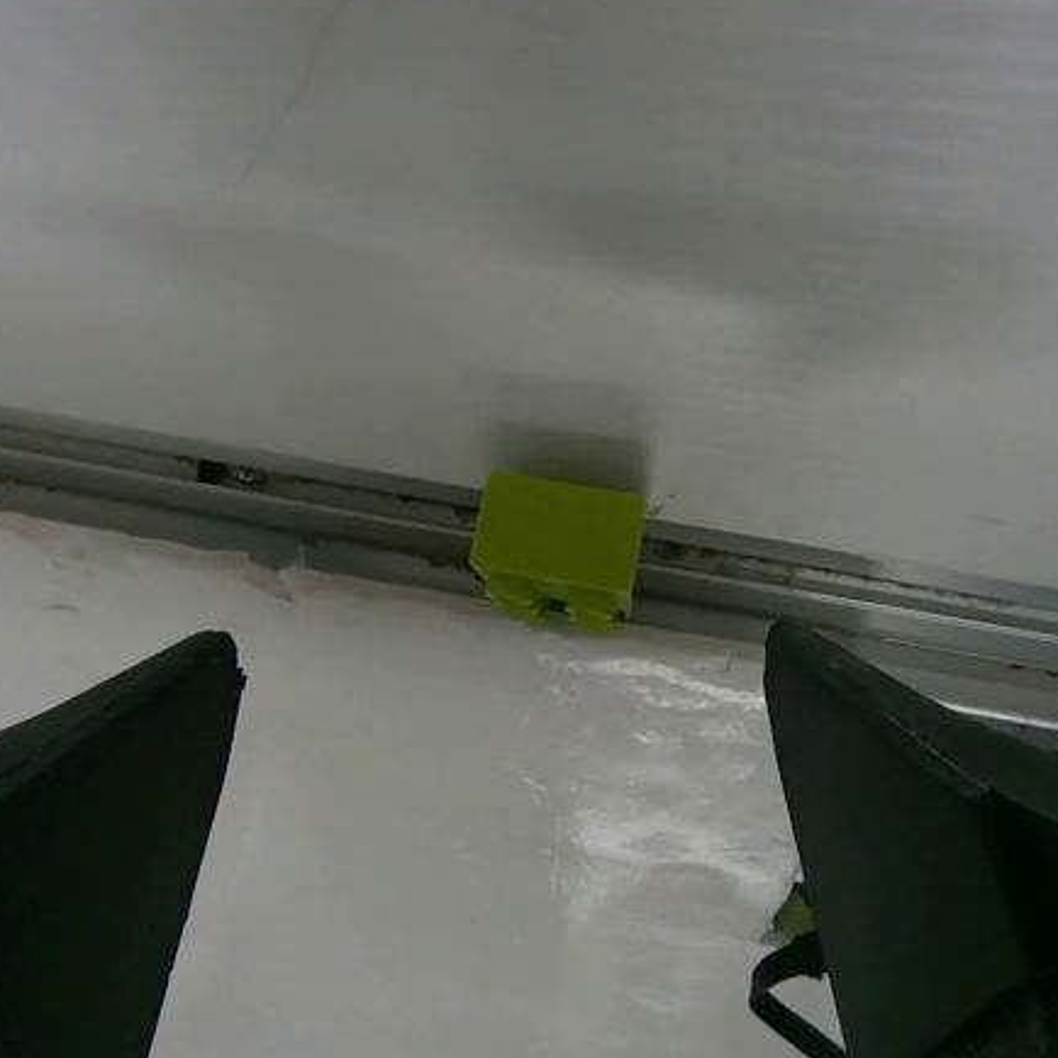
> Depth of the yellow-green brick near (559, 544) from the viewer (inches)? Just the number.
7.3
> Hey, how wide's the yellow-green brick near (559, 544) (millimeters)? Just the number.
32
